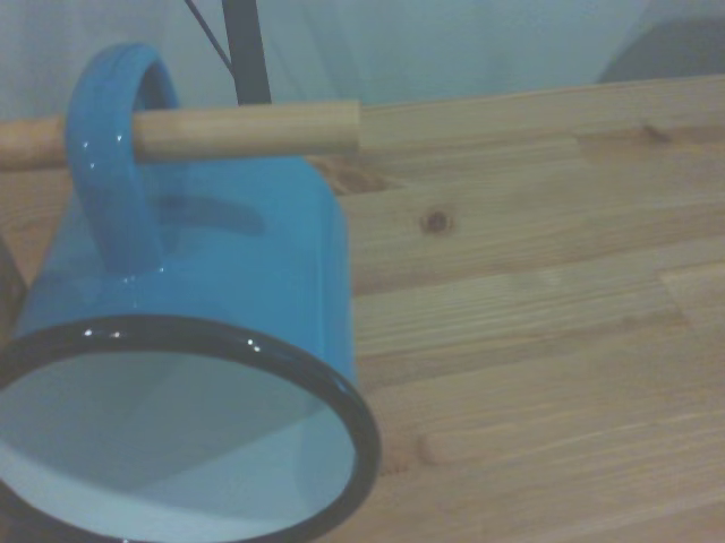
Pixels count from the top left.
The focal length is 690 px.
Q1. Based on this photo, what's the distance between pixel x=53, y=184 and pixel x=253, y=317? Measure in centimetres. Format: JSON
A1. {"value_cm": 34.4}

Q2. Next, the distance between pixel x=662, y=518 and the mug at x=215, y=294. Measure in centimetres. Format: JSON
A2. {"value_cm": 28.3}

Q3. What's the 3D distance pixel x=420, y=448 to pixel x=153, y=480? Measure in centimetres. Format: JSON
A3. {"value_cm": 19.5}

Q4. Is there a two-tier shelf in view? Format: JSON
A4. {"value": false}

